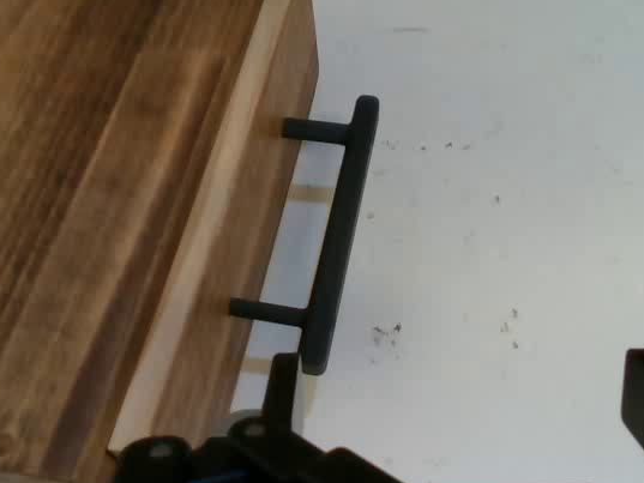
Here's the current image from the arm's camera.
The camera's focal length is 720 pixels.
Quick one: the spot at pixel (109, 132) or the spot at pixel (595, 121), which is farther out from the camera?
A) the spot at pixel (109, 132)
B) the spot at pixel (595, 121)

B

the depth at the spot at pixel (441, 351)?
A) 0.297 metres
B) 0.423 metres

B

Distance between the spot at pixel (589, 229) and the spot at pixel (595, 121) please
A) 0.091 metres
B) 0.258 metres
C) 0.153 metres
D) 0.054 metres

A

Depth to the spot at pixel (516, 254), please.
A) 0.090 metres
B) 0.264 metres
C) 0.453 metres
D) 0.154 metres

C

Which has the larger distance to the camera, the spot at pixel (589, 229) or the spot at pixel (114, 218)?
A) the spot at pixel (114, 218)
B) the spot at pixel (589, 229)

B

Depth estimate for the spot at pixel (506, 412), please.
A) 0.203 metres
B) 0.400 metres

B

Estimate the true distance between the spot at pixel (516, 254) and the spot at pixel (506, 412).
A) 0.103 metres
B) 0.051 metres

A

